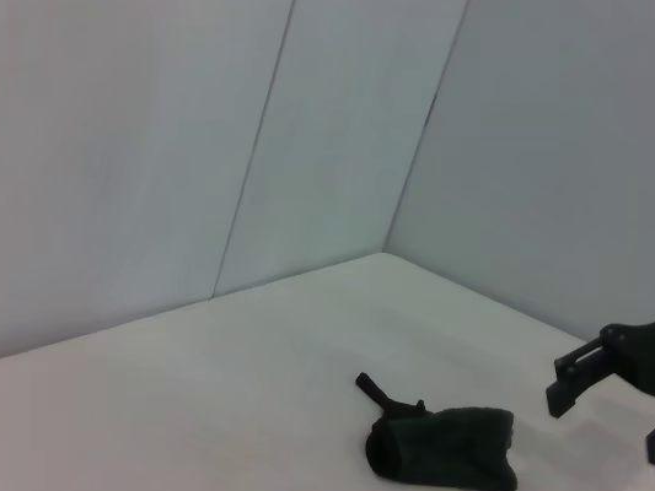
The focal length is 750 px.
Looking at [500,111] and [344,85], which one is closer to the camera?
[344,85]

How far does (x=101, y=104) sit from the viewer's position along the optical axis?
501 mm

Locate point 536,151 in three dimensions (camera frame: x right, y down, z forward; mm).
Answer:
(261, -118, 943)

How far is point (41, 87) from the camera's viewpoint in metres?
0.455

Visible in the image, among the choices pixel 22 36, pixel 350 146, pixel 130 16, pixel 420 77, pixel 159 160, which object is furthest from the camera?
pixel 420 77

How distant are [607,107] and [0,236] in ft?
2.297

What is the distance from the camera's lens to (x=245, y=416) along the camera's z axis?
1.782 feet

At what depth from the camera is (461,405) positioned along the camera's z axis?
669mm

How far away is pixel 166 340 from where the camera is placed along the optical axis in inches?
24.17

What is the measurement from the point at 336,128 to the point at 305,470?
0.397 metres

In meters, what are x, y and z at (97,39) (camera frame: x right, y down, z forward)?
(-0.146, -0.131, 0.476)

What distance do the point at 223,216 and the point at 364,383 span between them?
0.640 ft

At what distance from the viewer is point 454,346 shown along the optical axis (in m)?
0.797

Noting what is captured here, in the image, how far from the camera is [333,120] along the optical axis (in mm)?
776

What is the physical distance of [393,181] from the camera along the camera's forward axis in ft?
3.252

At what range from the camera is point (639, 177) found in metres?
0.891

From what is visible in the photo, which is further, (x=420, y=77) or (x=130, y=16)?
(x=420, y=77)

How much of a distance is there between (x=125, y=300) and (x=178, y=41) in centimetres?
21.4

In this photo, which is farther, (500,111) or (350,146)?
(500,111)

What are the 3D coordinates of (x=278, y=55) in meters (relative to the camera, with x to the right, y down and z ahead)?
(-0.042, -0.164, 0.645)

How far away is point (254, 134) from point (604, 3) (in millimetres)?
478

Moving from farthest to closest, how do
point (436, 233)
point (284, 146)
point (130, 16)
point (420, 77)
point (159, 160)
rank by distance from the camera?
point (436, 233) > point (420, 77) > point (284, 146) > point (159, 160) > point (130, 16)

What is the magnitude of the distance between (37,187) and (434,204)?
0.627 meters
